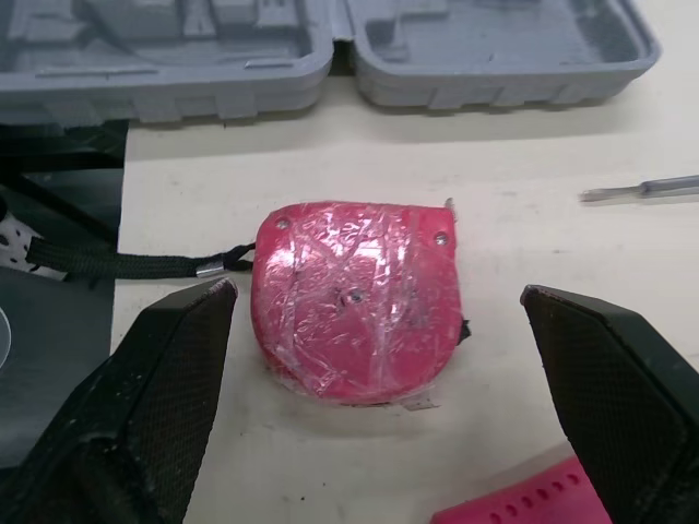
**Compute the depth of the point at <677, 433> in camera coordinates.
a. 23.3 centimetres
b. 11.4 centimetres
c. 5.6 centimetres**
c.

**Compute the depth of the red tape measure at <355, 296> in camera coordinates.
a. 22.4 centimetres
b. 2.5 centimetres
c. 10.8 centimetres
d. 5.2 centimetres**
c.

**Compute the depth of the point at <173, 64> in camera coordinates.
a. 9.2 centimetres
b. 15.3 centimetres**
b.

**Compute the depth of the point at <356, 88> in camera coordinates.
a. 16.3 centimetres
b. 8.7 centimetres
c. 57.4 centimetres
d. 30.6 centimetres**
a.

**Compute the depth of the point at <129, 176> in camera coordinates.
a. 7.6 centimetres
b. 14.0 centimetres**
b.

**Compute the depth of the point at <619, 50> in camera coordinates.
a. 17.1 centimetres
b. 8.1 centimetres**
a.

